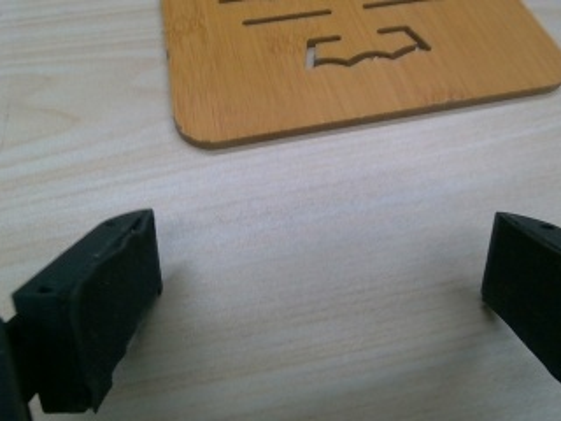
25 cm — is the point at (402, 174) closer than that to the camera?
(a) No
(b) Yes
(b)
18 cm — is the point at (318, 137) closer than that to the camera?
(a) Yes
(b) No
(a)
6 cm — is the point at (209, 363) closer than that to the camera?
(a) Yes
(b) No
(b)
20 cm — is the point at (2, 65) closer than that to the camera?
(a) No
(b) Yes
(b)
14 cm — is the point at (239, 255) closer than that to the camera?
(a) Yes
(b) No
(a)
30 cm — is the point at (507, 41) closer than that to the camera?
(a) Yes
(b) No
(a)
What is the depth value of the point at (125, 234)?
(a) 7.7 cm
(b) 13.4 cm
(a)
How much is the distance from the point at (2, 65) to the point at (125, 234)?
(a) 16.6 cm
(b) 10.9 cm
(b)
